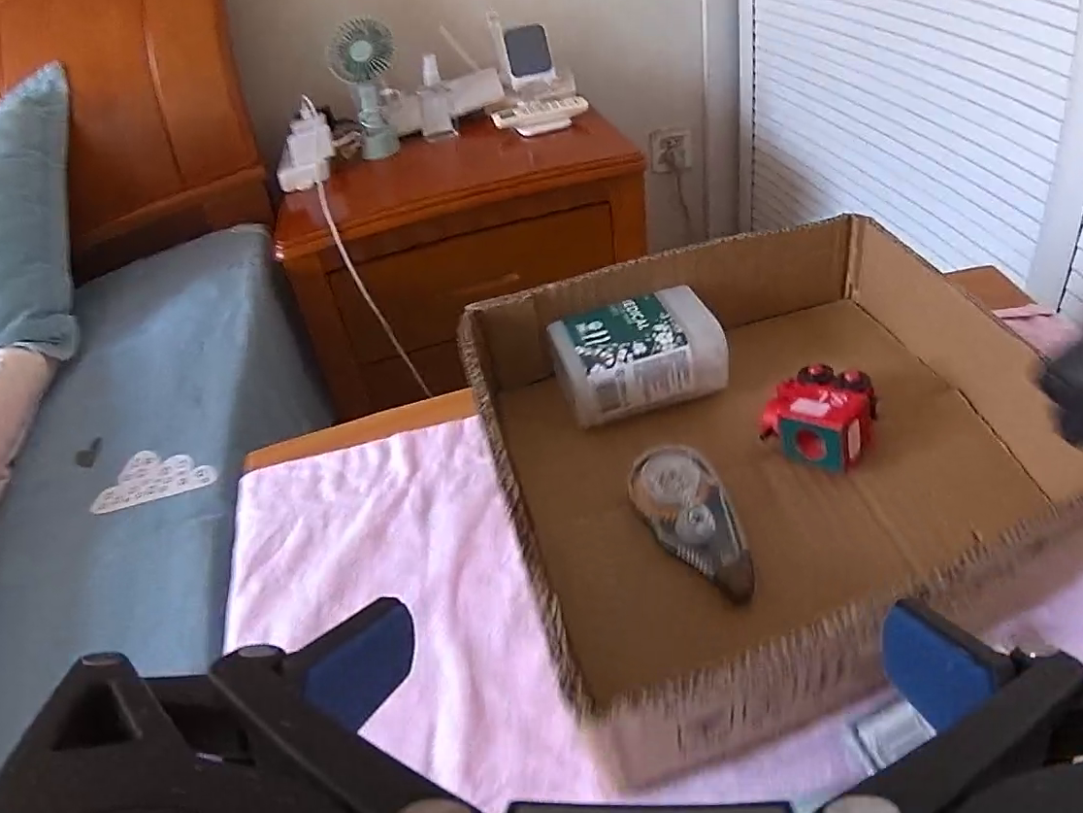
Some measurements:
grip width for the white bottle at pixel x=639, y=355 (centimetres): 8.9
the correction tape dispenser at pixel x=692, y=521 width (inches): 1.5
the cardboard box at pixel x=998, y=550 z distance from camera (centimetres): 23.0
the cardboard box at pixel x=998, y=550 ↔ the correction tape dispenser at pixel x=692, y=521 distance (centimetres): 13.3
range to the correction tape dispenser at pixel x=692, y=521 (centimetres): 31.5
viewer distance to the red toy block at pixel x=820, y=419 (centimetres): 32.7
